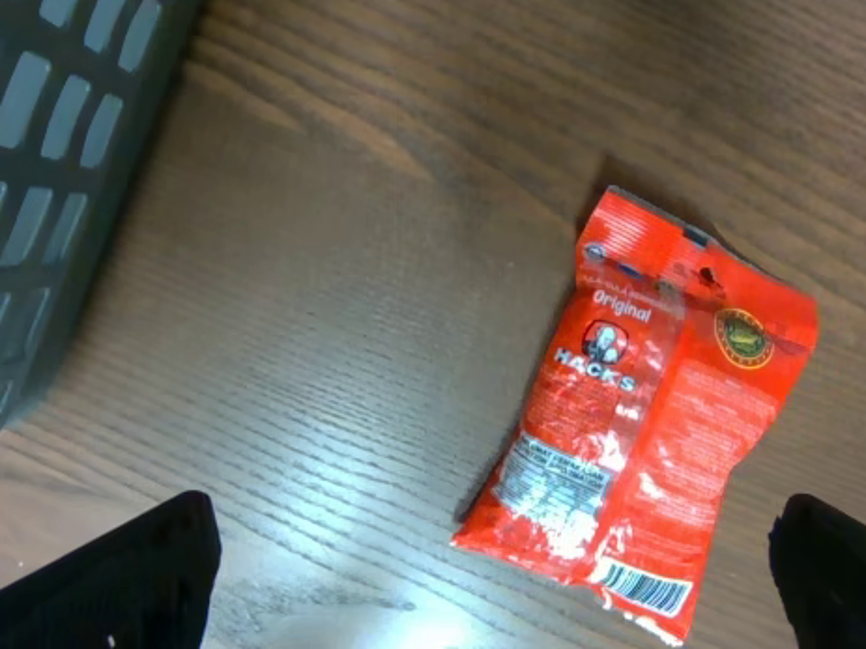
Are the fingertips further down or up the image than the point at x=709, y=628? up
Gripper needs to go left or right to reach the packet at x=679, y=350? right
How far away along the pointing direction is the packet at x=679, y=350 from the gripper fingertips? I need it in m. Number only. 0.141
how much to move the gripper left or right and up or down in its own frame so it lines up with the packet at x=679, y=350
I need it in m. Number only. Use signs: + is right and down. 0.076, 0.048
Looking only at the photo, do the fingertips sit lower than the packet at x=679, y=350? yes
